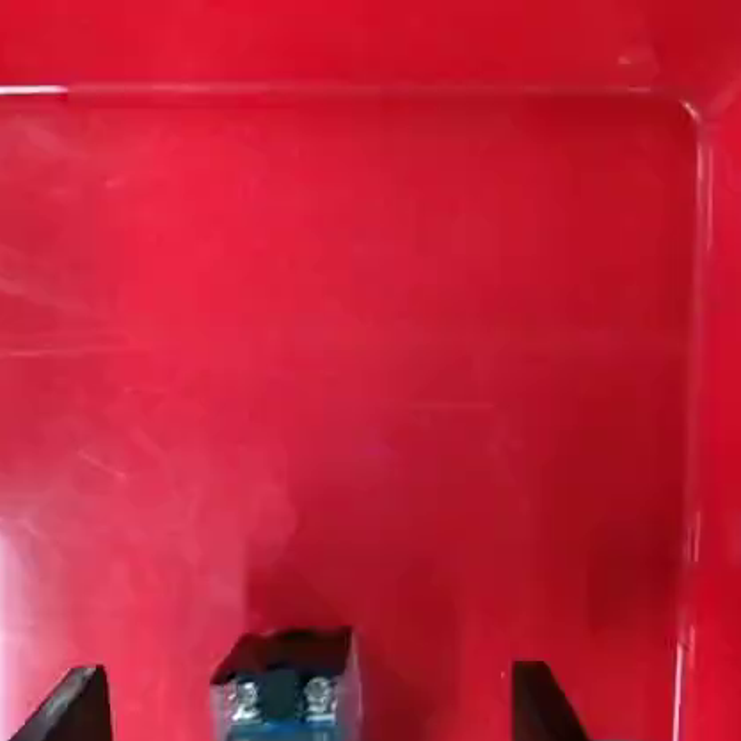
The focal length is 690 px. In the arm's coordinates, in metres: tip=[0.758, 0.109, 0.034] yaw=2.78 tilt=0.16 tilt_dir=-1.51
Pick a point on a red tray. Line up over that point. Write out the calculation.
Red tray: at (436, 327)
Spot straight below the gripper: (316, 670)
Offset right in the image ≈ 0.029 m
Offset up in the image ≈ 0.082 m
Image right, in the arm's axes = (cos(yaw), sin(yaw)) = (cos(2.78), sin(2.78)) = (-0.935, 0.354)
Image up, in the arm's axes = (-sin(yaw), cos(yaw)) = (-0.354, -0.935)
Move = offset right * image right + offset up * image up = 0.029 * (-0.935, 0.354) + 0.082 * (-0.354, -0.935) = (-0.056, -0.066) m
New position = tip + move = (0.758, 0.109) + (-0.056, -0.066) = (0.702, 0.043) m
Distance to move = sqrt((-0.056)^2 + (-0.066)^2) = 0.087 m
Lined up before moving (within 0.02 m)? 0.087 >= 0.02, so no
